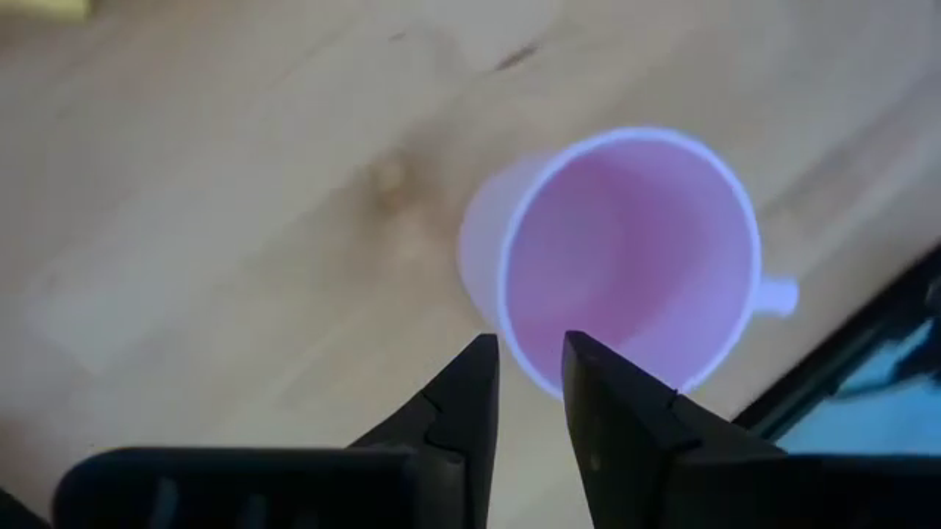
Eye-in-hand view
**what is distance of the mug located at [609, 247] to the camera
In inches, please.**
Looks like 8.8 inches.

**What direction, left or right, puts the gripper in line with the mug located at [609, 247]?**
Going by the photo, right.

